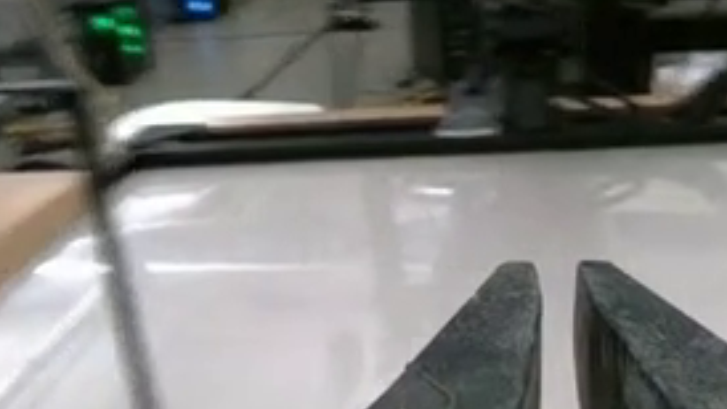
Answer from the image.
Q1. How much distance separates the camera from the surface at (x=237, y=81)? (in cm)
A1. 407.1 cm.

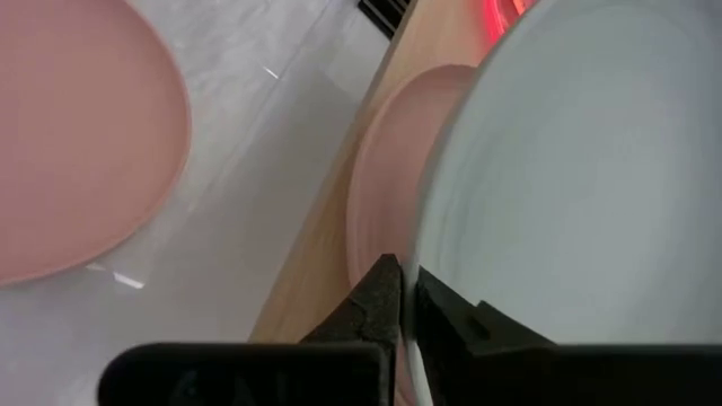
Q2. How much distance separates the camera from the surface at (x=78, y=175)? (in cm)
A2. 21.1 cm.

